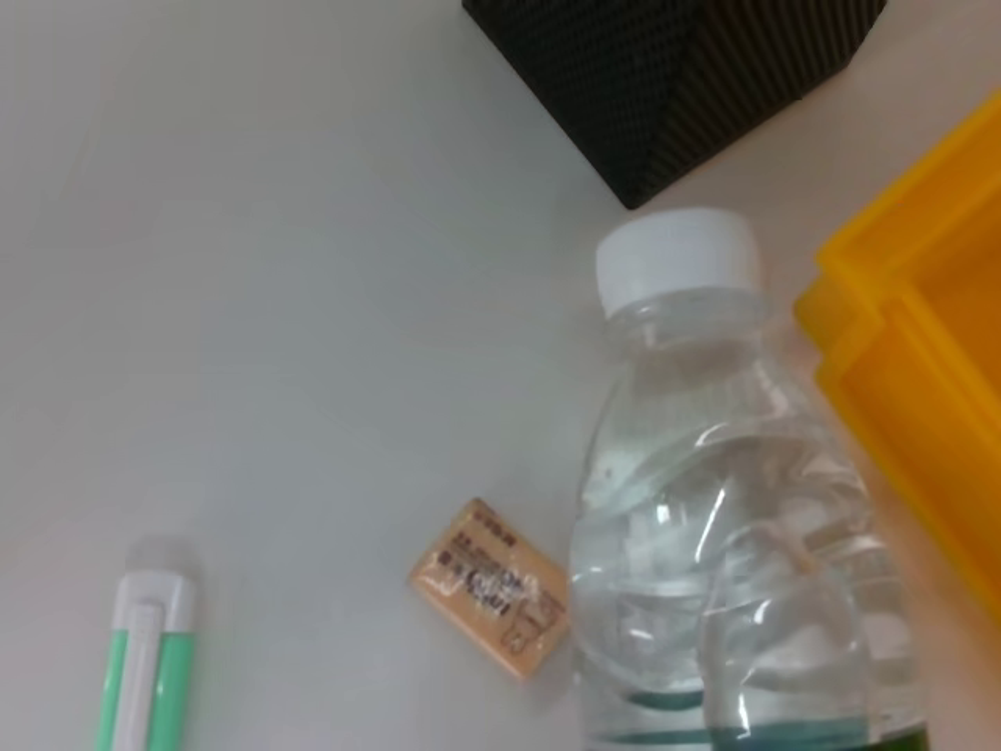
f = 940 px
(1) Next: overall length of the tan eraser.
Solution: around 3.2 centimeters
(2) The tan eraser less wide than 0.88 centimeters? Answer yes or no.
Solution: no
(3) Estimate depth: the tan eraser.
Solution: around 19.4 centimeters
